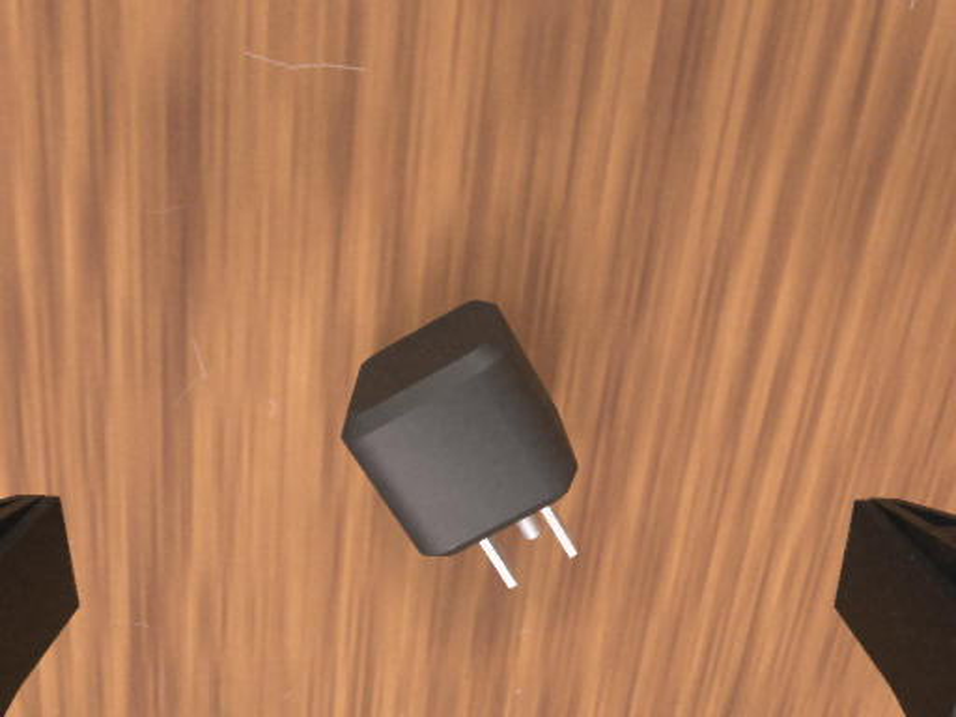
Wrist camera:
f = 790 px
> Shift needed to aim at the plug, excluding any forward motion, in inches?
Adjust 0.0 inches right and 0.3 inches up.
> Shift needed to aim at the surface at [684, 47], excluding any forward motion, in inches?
Adjust 1.6 inches right and 2.6 inches up.
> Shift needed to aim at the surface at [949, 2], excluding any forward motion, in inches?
Adjust 3.5 inches right and 2.9 inches up.
